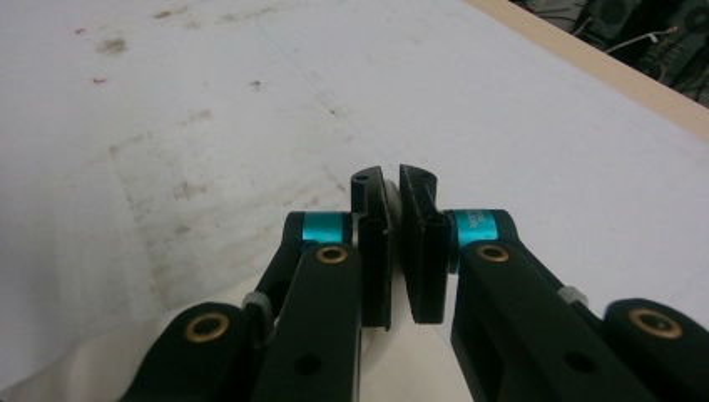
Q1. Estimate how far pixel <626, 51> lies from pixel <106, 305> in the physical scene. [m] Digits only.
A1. 1.736

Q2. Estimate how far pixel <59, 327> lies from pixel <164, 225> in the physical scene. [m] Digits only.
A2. 0.071

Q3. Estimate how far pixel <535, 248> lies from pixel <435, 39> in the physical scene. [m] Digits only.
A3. 0.225

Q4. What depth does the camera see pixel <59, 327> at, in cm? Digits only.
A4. 18.4

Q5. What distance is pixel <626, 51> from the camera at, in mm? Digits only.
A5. 1343

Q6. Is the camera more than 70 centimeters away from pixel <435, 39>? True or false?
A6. false

